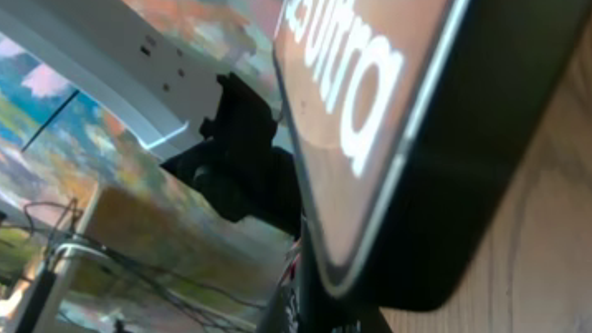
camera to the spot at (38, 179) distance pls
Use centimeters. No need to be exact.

166 cm

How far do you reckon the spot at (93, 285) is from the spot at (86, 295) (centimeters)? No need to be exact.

14 cm

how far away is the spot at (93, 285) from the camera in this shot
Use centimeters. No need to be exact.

227 cm

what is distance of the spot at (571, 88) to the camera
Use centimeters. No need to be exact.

34 cm

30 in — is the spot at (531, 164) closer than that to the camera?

yes

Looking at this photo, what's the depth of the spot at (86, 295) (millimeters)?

2371 mm

